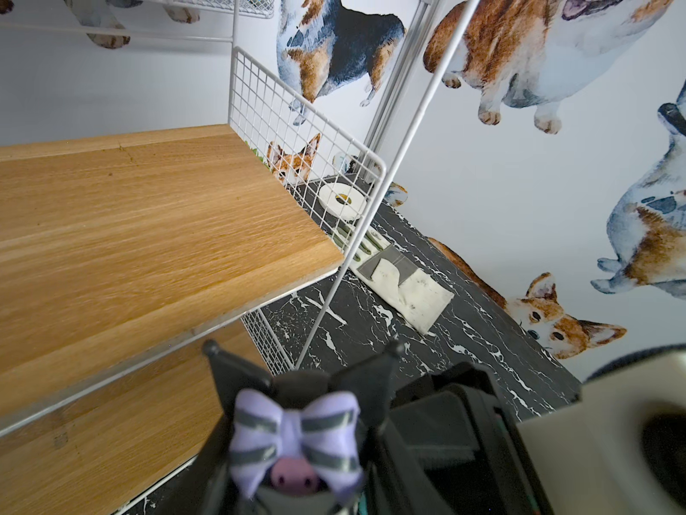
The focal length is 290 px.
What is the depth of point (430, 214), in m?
0.733
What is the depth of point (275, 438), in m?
0.062
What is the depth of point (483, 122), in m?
0.587
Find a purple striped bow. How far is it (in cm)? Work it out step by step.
Position in the image: (309, 435)
Edges: (230, 443), (356, 446)
Size in the image = √((356 − 230)² + (446 − 443)²) = 126 px
True size ≈ 2.8 cm
Depth = focal length × true size ÷ size in the image = 290 × 2.8 ÷ 126 = 6.4 cm
